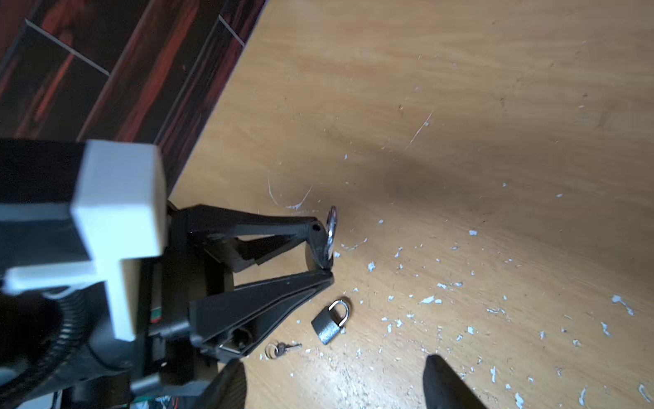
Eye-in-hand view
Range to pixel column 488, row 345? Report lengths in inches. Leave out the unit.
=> 10.1
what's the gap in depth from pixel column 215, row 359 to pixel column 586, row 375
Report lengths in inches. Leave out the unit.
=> 2.1
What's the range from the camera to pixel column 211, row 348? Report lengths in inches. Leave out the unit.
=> 5.7
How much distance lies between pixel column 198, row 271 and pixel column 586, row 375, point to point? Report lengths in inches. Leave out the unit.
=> 12.1
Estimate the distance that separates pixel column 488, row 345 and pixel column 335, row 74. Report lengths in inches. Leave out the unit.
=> 16.0
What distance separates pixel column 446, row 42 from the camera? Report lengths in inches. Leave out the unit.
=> 14.7
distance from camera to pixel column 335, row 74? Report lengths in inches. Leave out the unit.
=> 18.1
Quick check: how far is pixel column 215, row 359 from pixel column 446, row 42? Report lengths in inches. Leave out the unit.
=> 16.6
